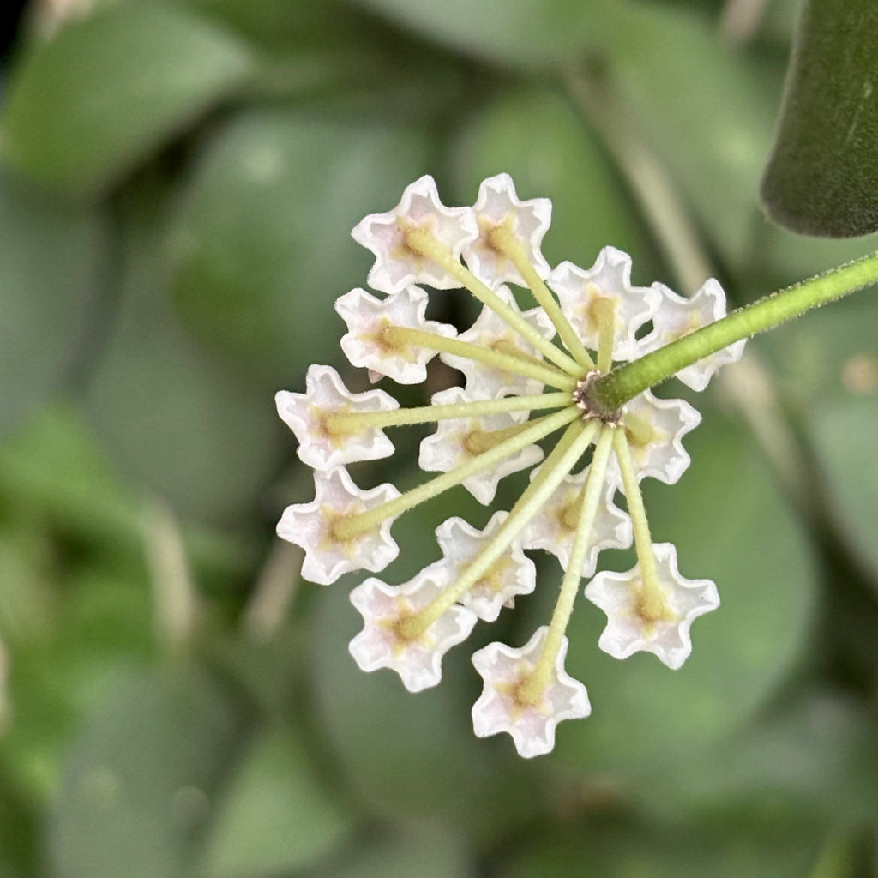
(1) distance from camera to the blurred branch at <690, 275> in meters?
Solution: 0.188 meters.
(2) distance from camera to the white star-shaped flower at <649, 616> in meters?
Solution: 0.114 meters.
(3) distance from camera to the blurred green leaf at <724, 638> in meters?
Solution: 0.183 meters.
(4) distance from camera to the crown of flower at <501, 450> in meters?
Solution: 0.109 meters.
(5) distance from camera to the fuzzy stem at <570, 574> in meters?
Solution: 0.109 meters.
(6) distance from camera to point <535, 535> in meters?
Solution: 0.118 meters.
